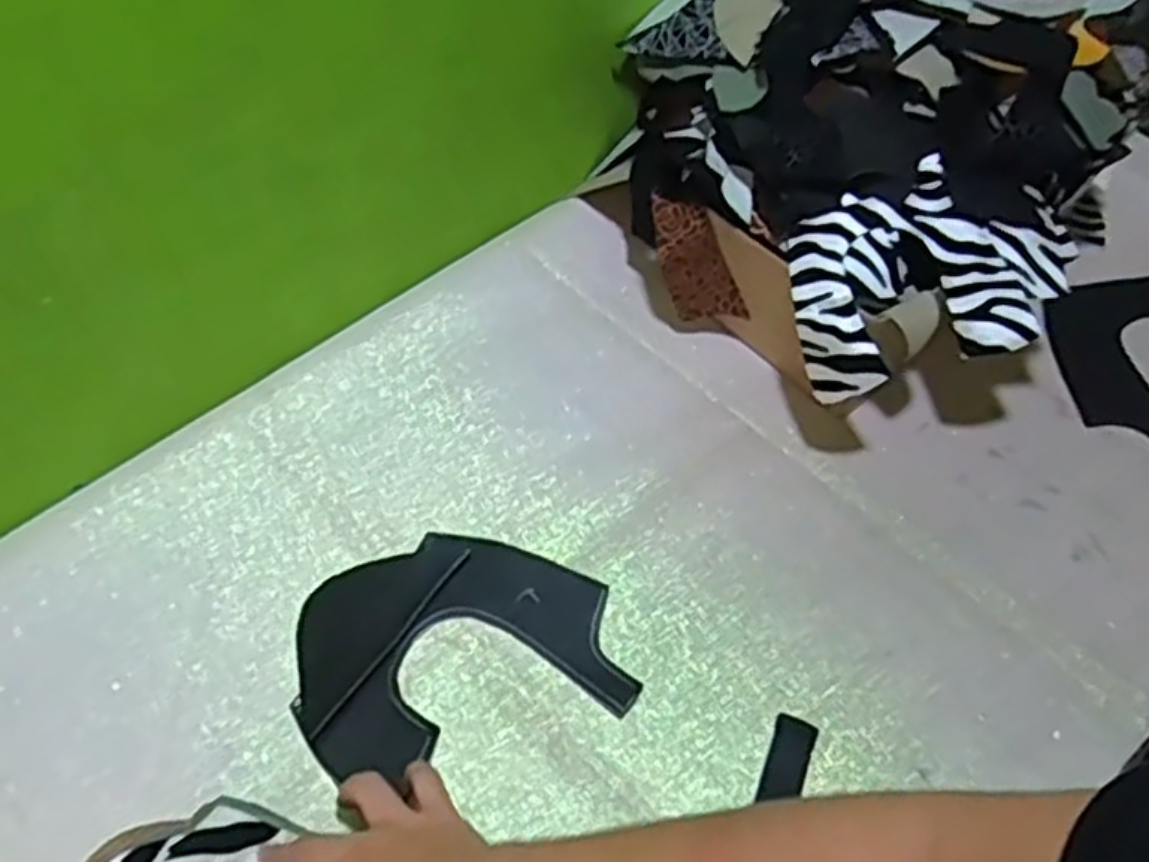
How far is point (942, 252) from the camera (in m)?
0.64
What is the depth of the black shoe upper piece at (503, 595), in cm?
61.6
